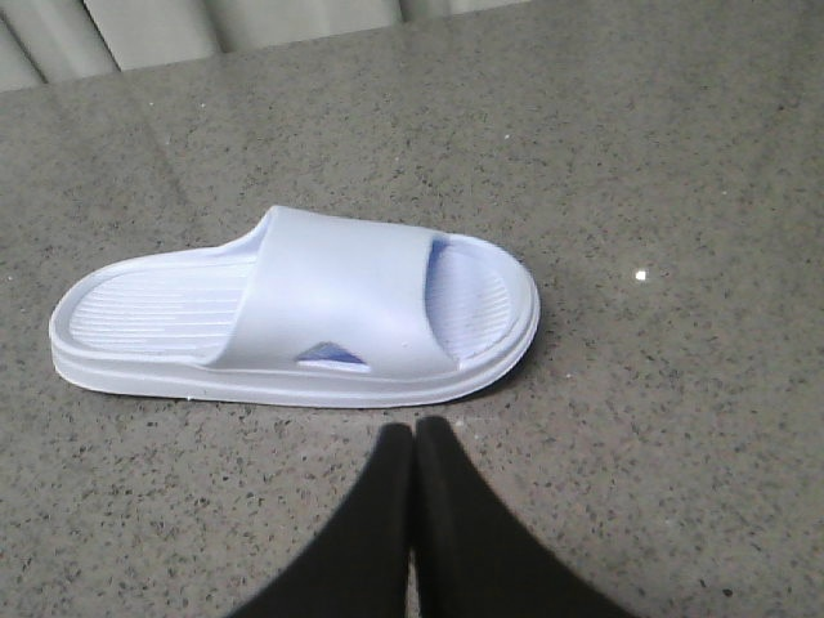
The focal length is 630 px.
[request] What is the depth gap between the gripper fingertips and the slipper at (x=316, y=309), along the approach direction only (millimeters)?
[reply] About 146 millimetres
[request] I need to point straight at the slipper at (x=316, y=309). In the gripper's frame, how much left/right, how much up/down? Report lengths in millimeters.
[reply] Left by 41 millimetres / down by 27 millimetres
